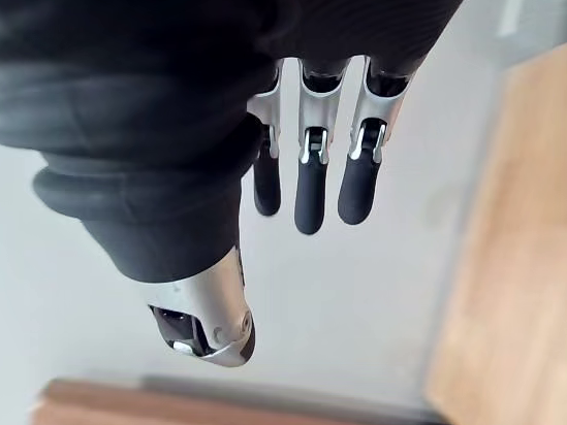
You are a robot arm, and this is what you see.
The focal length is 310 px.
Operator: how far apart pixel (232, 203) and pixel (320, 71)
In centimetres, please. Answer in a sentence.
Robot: That's roughly 6.8 cm.
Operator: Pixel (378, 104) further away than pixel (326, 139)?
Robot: No
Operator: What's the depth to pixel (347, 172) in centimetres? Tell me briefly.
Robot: 14.3 cm from the camera.
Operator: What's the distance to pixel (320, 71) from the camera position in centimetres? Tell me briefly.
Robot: 11.0 cm, roughly.
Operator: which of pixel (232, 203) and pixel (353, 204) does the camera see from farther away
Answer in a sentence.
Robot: Pixel (353, 204) is farther.
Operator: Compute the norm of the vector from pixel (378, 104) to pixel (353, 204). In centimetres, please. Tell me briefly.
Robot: Somewhere around 4.6 cm.
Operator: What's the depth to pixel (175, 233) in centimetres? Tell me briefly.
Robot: Depth: 6.2 cm.
